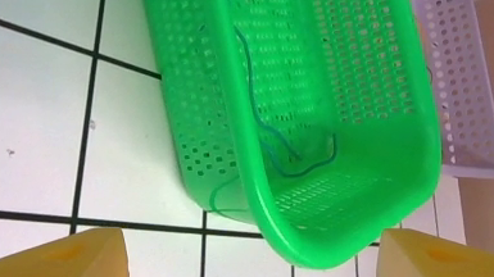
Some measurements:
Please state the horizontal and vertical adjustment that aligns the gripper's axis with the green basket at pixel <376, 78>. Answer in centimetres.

The sideways and vertical offset from the gripper's axis to the green basket at pixel <376, 78> is 11.8 centimetres right and 14.7 centimetres down.

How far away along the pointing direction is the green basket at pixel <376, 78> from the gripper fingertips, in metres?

The gripper's remaining advance to be level with the green basket at pixel <376, 78> is 0.349 metres.

